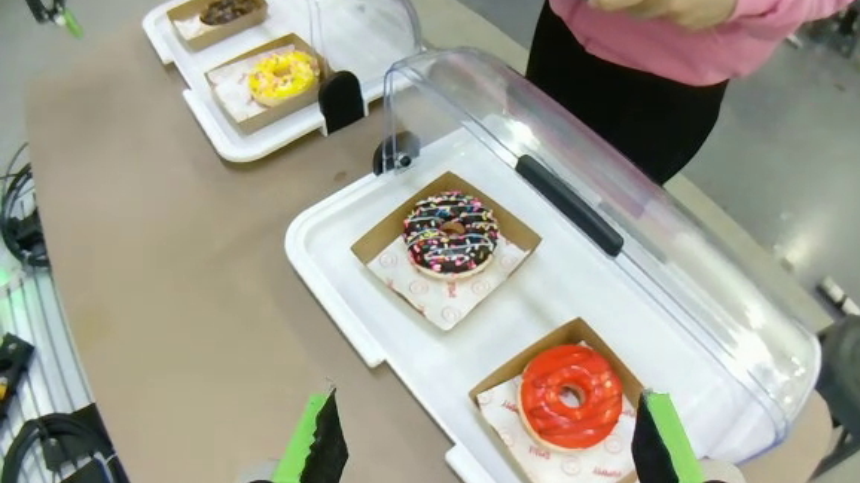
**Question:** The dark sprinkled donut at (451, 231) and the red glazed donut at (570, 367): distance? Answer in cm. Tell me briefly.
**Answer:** Just about 17.4 centimetres.

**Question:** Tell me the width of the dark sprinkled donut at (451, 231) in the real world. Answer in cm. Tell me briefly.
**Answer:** Probably around 9.1 centimetres.

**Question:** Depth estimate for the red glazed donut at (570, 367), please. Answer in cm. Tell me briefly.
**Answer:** Maybe 45.1 centimetres.

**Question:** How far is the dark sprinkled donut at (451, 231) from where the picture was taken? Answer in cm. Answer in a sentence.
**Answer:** The camera is 52.0 centimetres from the dark sprinkled donut at (451, 231).

